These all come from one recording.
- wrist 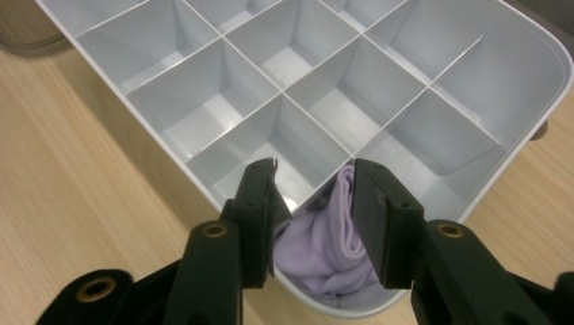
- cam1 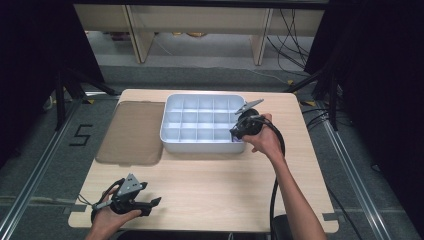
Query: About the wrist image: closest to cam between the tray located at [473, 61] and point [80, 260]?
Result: Point [80, 260]
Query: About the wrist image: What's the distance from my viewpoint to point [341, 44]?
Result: 23.3 cm
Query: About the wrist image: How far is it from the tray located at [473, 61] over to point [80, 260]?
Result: 33.1 cm
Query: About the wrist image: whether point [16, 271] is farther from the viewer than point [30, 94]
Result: No
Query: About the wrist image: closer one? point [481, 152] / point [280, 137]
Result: Point [481, 152]
